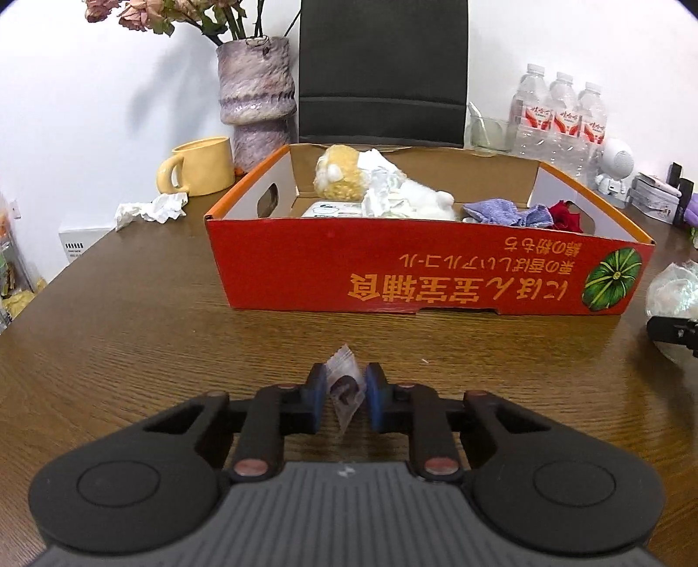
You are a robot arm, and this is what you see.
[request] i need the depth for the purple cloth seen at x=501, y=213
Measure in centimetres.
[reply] 25.9 centimetres
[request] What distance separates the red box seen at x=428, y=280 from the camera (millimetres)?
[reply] 196 millimetres
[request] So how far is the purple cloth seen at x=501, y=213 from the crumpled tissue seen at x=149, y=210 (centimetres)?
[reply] 41.8 centimetres
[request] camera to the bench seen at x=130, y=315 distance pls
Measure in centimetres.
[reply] 22.0 centimetres
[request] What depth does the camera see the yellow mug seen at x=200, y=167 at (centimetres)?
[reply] 41.8 centimetres
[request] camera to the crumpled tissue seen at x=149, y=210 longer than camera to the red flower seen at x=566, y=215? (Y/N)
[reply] Y
